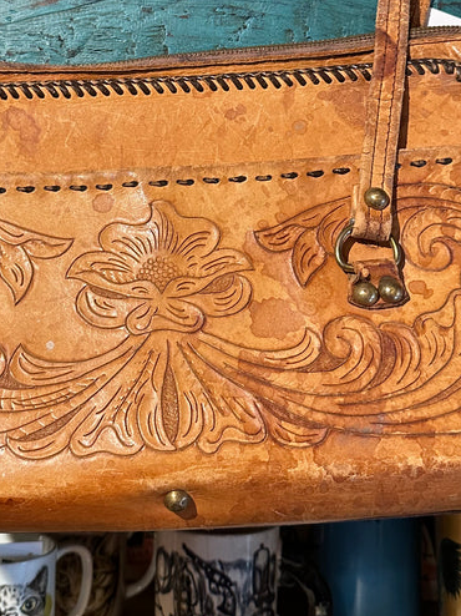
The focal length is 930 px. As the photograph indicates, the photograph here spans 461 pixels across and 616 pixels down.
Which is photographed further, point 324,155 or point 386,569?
point 386,569

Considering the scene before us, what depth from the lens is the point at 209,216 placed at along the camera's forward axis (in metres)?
0.52

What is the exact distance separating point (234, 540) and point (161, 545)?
0.07 m

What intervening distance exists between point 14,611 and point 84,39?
479 mm

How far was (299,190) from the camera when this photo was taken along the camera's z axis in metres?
0.52

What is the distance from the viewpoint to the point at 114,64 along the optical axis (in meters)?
0.53

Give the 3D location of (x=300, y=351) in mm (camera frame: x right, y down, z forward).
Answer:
(38, 22, 517)

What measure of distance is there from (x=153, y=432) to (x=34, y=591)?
369 millimetres

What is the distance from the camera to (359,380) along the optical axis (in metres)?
0.52

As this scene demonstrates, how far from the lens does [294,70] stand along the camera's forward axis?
536mm

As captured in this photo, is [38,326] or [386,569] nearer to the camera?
[38,326]

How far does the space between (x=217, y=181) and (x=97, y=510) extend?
190mm

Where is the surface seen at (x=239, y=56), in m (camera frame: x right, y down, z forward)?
(0.01, -0.15, 0.54)

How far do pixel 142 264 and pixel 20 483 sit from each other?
0.43ft

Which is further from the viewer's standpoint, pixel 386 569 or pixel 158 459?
pixel 386 569

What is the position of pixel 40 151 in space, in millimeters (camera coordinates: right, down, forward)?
(-109, -90, 525)

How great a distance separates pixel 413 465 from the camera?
516 millimetres

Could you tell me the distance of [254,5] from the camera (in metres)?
0.59

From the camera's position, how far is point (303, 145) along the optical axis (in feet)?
1.74

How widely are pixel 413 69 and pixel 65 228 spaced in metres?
0.22

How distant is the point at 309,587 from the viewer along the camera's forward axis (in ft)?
2.92
